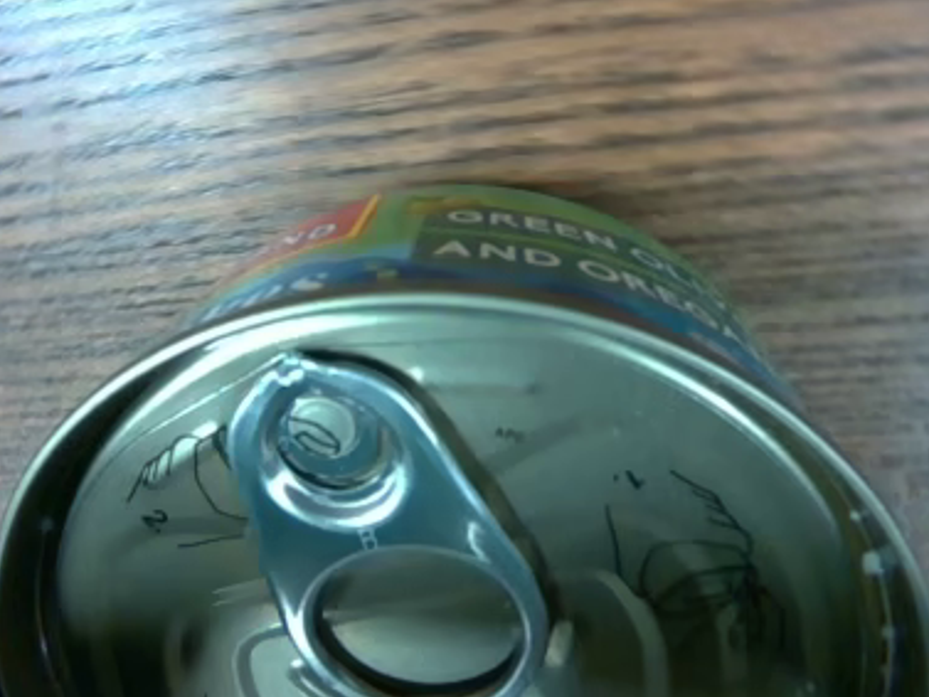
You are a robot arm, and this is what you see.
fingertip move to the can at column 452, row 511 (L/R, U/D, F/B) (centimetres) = right by 0.1, then up by 3.4, then back by 2.6
